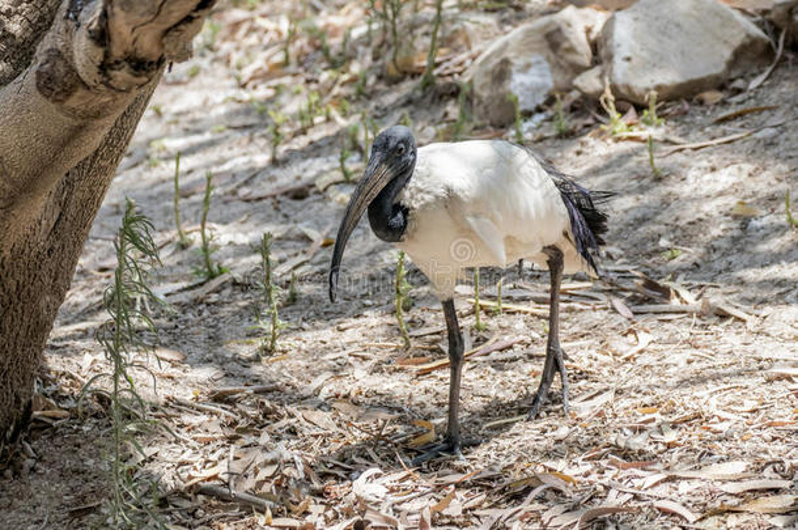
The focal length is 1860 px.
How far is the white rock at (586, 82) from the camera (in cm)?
1375.0
